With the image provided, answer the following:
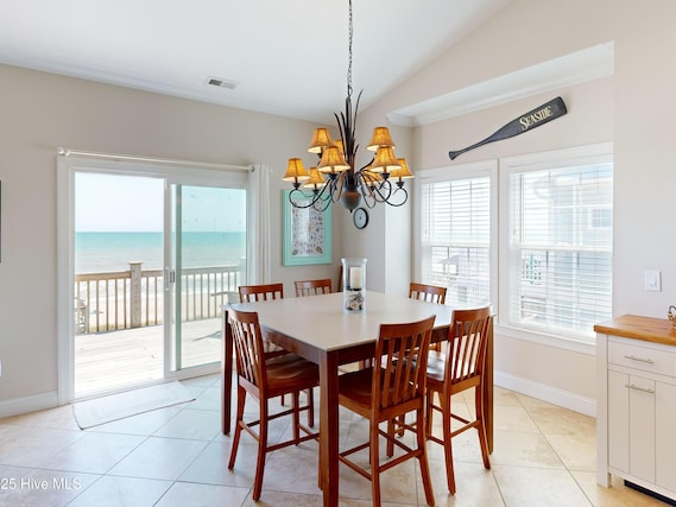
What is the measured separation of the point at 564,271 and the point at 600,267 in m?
0.28

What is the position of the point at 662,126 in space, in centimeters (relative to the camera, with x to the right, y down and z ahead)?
(196, -77, 242)

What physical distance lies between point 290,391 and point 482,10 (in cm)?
329

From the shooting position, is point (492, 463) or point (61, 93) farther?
point (61, 93)

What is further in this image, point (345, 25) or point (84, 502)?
point (345, 25)

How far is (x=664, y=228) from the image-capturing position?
2.42 meters

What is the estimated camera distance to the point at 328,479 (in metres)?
2.03

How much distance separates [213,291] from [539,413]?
3277mm

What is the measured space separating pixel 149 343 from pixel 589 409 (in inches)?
197

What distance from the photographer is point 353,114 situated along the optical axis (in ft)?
15.9

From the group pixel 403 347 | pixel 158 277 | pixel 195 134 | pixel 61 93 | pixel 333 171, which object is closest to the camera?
pixel 403 347

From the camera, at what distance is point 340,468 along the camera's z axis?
2.56 m

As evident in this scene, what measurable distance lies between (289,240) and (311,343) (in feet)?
8.89

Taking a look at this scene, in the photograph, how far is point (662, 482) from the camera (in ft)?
6.80

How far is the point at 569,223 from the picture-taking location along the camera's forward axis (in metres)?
3.36

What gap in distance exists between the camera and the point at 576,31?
9.43 feet

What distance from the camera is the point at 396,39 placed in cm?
359

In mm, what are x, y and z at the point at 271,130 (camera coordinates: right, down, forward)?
(-730, -1366, 4581)

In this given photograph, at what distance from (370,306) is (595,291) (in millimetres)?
1832

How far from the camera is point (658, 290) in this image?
96.6 inches

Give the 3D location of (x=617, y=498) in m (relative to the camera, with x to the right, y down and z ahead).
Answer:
(1.52, 1.33, 2.18)

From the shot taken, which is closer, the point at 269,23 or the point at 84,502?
the point at 84,502

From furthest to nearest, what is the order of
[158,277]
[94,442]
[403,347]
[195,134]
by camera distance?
[158,277]
[195,134]
[94,442]
[403,347]
